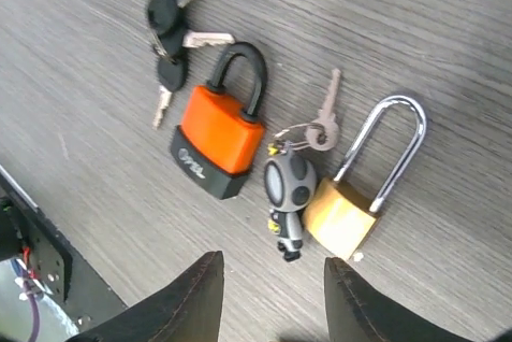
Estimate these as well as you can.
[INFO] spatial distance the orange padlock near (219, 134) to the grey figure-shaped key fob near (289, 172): 2 inches
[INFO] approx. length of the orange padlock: 3 inches
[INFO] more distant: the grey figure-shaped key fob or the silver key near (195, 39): the silver key
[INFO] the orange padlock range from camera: 8 inches
